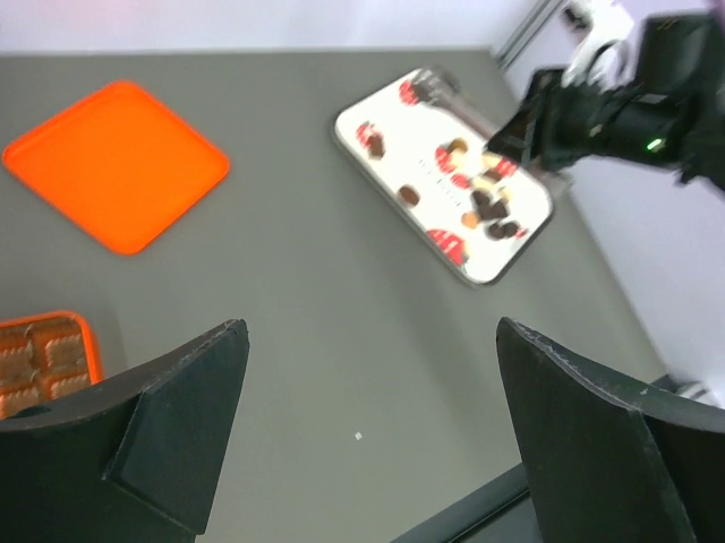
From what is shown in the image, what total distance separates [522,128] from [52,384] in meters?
0.53

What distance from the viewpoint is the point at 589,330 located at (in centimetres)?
71.1

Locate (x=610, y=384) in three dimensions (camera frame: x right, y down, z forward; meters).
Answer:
(0.049, 0.023, 0.088)

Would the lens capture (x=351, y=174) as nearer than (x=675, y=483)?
No

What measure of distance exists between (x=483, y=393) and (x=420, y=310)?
14.0 cm

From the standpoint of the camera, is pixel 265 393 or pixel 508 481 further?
pixel 508 481

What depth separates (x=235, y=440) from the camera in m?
0.47

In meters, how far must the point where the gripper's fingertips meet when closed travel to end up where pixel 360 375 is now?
0.41

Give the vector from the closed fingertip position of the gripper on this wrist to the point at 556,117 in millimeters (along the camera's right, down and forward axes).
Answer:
(178, -166, 267)

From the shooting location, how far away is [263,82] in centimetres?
66.1

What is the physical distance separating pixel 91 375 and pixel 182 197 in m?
0.24

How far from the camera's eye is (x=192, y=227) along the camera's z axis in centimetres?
54.0

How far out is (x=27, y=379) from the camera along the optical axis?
1.362 ft

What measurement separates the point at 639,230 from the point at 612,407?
840mm

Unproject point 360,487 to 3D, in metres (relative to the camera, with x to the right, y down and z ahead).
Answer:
(-0.008, 0.245, 0.501)

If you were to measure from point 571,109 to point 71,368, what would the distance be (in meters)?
0.54

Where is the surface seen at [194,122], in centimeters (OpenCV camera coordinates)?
(-23.5, -20.3, 59.5)

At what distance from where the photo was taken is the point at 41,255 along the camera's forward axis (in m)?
0.47

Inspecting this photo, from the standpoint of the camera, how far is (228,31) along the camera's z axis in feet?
2.06

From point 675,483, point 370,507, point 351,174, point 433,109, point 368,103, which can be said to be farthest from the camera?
point 433,109

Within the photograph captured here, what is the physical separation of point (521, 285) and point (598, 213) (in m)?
0.28

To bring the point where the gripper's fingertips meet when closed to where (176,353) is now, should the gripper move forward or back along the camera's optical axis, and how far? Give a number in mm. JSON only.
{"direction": "back", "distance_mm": 39}

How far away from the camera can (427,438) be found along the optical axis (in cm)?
54.9

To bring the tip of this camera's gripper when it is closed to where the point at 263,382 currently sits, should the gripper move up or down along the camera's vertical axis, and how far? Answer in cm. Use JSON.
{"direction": "down", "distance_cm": 10.7}

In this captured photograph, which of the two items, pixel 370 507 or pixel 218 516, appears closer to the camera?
pixel 218 516

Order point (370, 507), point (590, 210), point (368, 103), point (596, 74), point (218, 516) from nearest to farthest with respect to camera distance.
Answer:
1. point (596, 74)
2. point (218, 516)
3. point (370, 507)
4. point (368, 103)
5. point (590, 210)

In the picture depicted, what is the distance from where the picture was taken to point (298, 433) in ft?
1.63
